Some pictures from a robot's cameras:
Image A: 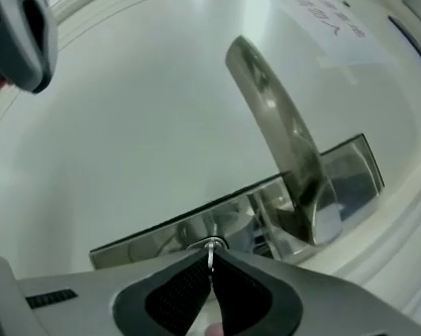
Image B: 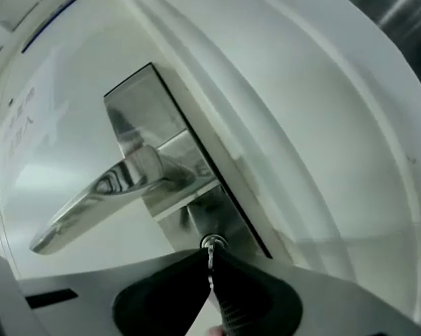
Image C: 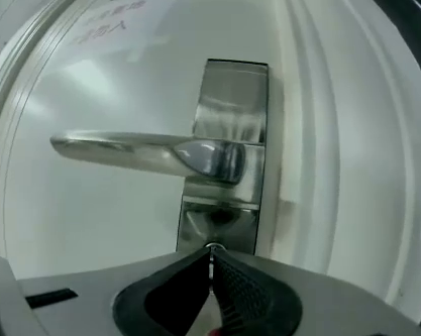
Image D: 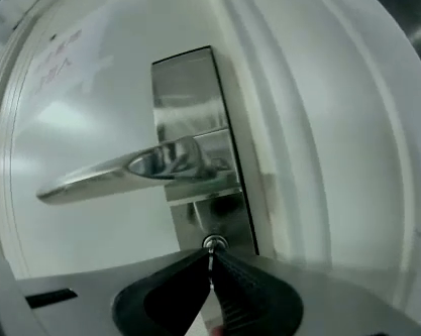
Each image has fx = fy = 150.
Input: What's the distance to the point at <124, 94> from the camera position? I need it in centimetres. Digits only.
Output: 15.7
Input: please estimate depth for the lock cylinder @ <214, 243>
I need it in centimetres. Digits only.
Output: 11.9
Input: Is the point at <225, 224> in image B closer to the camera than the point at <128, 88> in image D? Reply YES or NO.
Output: YES
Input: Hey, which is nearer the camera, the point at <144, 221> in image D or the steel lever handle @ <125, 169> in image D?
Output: steel lever handle @ <125, 169> in image D
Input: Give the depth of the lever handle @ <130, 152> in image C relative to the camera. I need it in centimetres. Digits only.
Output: 7.6
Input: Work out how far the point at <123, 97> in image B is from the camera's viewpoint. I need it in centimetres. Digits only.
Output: 14.7
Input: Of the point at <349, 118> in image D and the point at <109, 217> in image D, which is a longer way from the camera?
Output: point at <109, 217> in image D
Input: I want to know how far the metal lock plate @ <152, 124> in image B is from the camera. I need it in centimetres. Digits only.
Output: 13.6
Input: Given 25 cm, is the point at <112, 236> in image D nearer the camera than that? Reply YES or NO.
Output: YES
